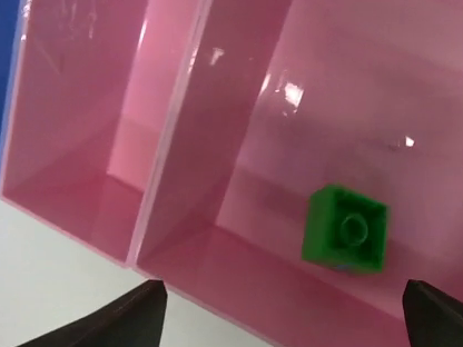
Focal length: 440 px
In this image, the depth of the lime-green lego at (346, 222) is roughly 0.199 metres.
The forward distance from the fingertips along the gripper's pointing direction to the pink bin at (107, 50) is 0.129 metres.
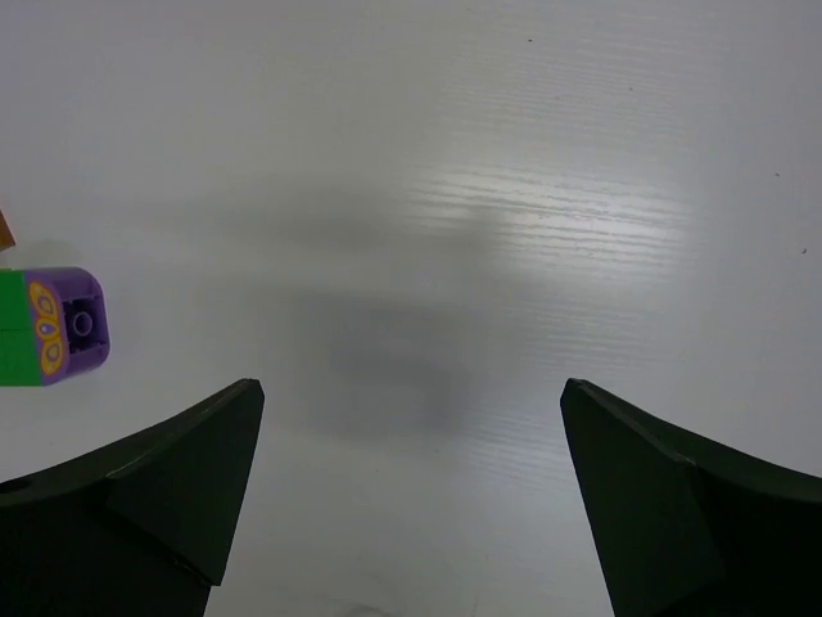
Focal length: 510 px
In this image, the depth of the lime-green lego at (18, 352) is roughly 0.269 metres.
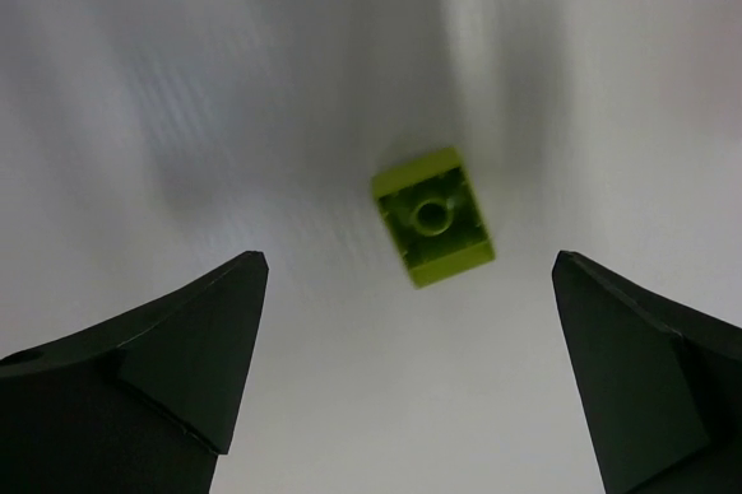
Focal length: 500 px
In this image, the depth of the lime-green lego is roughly 0.161 metres.
